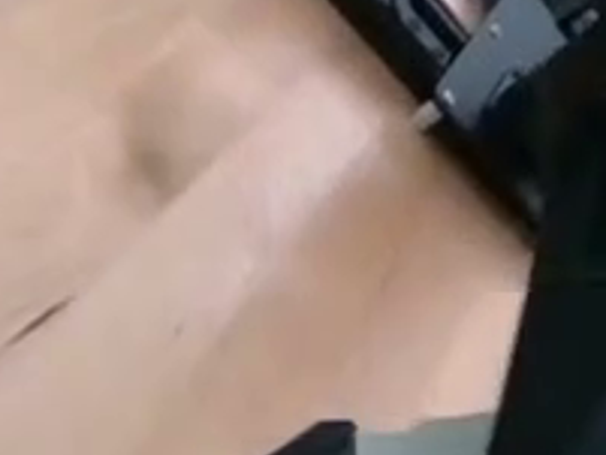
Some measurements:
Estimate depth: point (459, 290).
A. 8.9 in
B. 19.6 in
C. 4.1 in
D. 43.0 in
B.
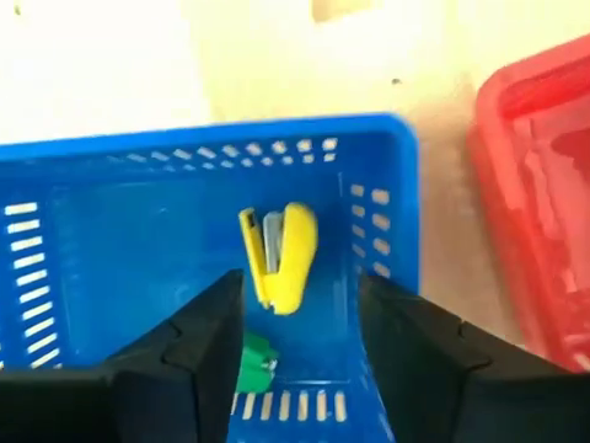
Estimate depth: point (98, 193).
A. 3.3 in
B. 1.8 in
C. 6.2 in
C.
